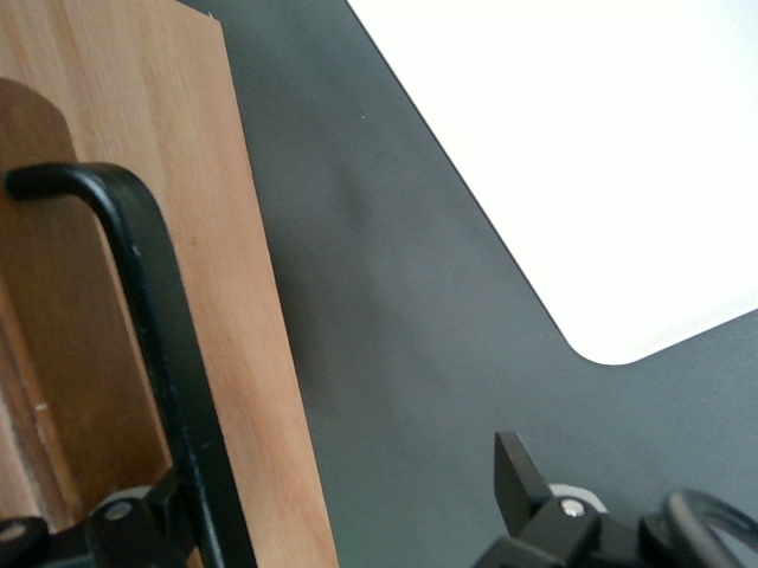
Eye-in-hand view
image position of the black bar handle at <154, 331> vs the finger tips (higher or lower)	Higher
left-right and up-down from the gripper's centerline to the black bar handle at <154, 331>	Left 2 in, then up 2 in
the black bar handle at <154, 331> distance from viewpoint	4 in
